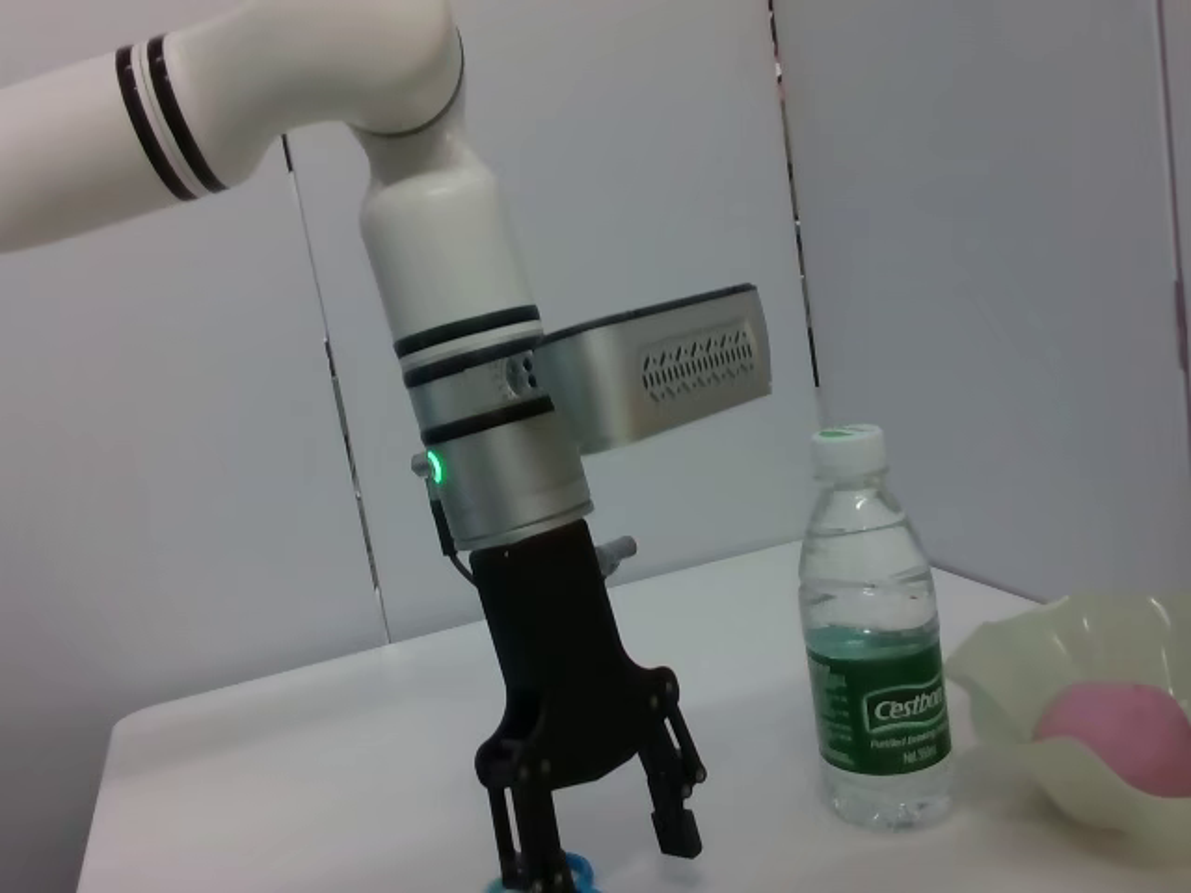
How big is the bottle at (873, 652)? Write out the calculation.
True span ~ 18.0 cm
Edges: (848, 426), (893, 829)
Span in the image = sqrt((893 - 848)**2 + (829 - 426)**2) = 406 px
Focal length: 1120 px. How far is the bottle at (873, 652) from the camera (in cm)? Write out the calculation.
Depth = focal length * true span / span in the image = 1120 * 18.0 / 406 = 49.7 cm
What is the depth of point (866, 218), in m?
0.87
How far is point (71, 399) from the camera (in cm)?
82.7
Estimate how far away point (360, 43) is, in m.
0.41
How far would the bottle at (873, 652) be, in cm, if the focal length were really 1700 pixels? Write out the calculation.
Depth = focal length * true span / span in the image = 1700 * 18.0 / 406 = 75.4 cm
